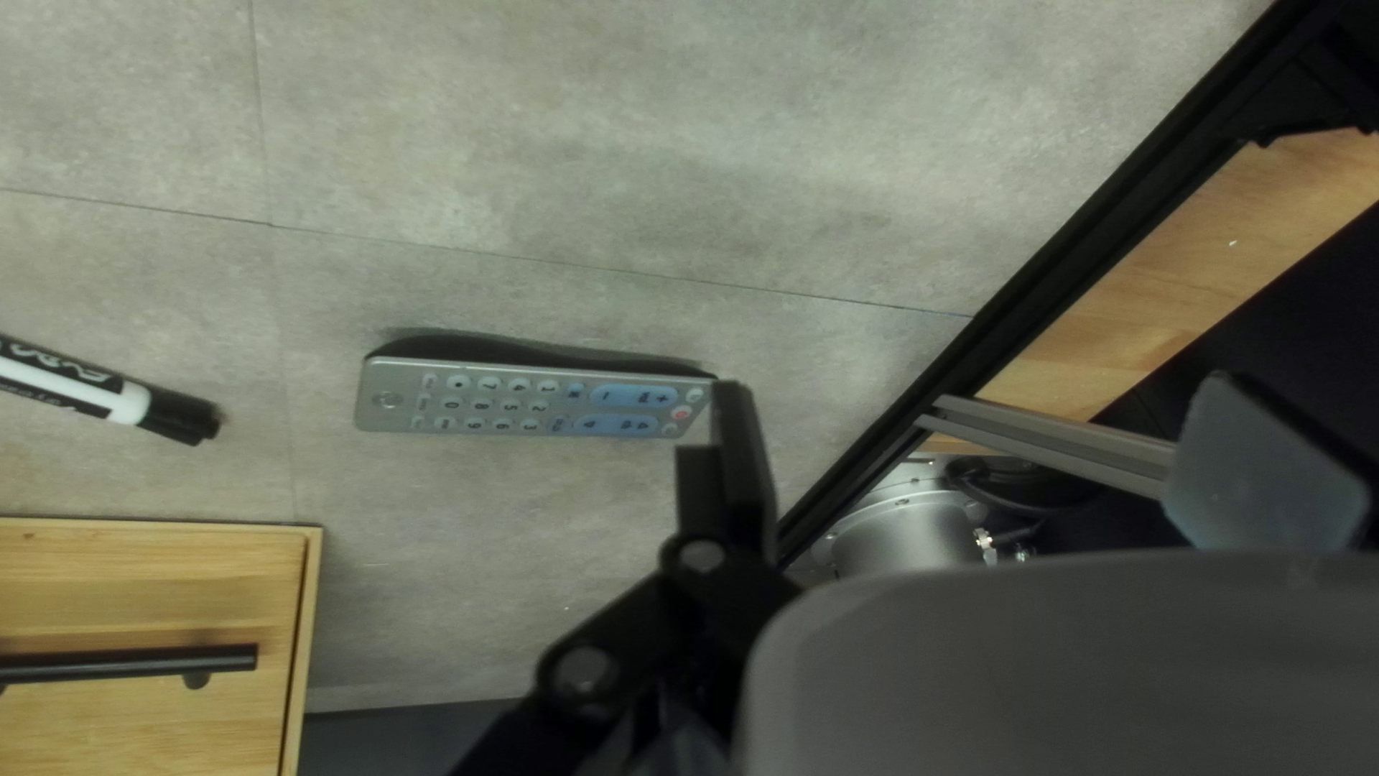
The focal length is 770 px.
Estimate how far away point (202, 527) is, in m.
0.40
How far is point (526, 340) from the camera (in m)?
0.33
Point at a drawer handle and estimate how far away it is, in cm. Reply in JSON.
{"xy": [194, 661], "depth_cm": 34.7}
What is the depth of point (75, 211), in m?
0.24
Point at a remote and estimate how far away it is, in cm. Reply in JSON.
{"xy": [447, 384], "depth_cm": 30.4}
